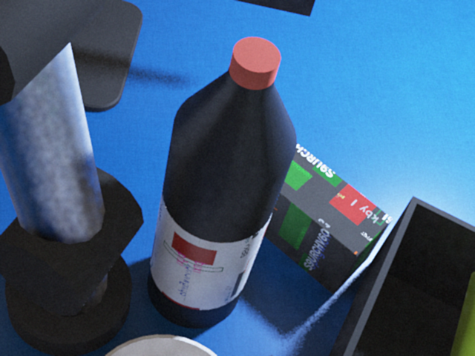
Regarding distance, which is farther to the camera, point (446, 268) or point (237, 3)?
point (237, 3)

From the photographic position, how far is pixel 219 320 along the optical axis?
0.70 m

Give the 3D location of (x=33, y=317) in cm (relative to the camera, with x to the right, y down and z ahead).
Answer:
(-17.1, 11.6, 64.6)

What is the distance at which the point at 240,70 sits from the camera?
47.3 cm

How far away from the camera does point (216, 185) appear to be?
0.52 meters

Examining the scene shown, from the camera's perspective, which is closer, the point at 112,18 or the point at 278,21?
the point at 112,18

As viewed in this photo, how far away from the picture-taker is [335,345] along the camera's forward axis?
69.1 centimetres

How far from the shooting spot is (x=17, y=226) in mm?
567

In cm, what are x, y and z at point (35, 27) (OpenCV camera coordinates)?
(-10.5, -7.8, 40.3)

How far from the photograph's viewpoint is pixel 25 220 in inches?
21.52

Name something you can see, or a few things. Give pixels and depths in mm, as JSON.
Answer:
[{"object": "box", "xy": [324, 222], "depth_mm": 701}]

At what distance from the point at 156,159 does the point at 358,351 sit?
28.0cm

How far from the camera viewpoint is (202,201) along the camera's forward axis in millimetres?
539

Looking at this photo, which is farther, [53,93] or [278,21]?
[278,21]

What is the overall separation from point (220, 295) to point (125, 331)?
99mm

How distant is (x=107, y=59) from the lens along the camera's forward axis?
858mm

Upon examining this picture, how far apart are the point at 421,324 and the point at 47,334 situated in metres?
0.35

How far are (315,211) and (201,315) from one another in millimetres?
139
